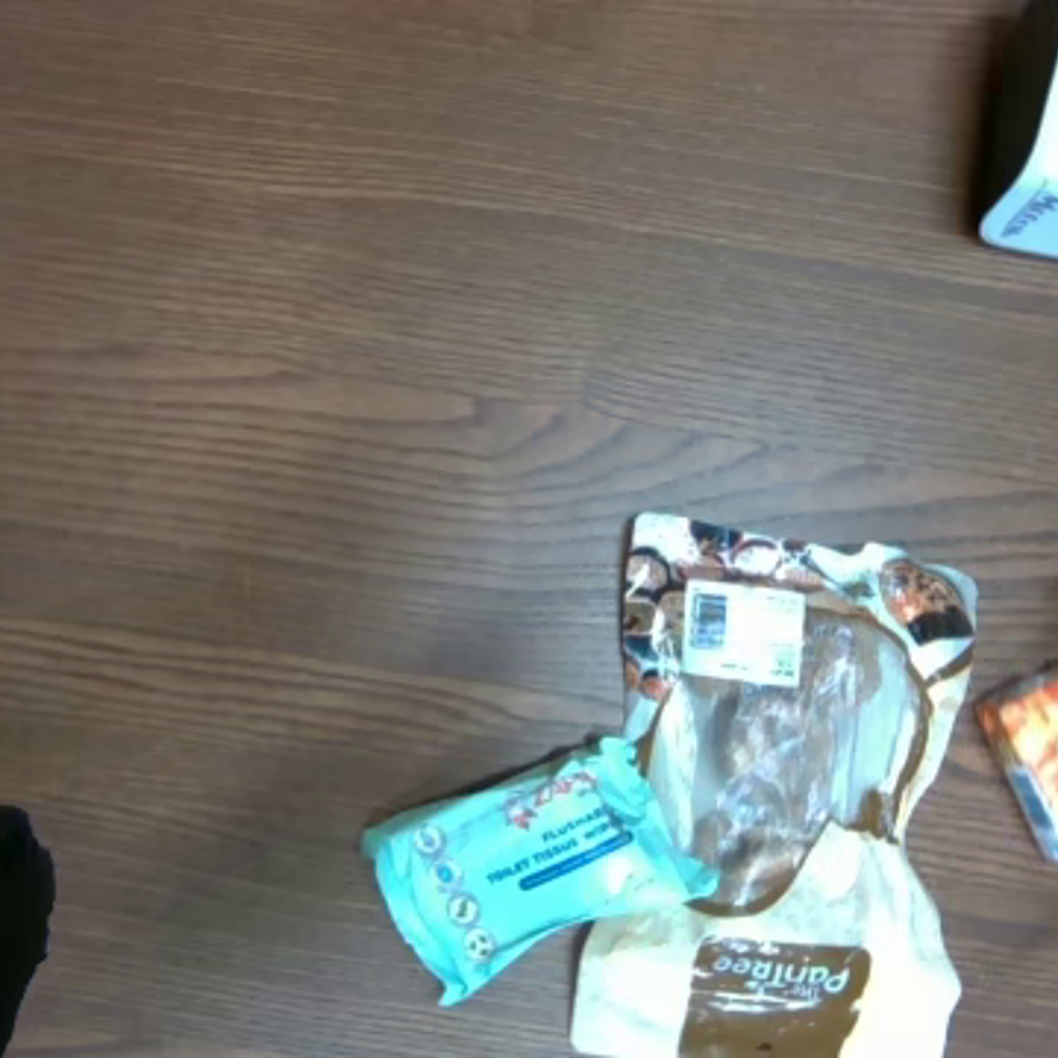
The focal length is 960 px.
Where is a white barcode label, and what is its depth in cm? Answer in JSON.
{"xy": [745, 621], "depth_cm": 39.9}
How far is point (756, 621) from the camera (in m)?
0.399
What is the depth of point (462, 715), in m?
0.409
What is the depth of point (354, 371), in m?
0.421
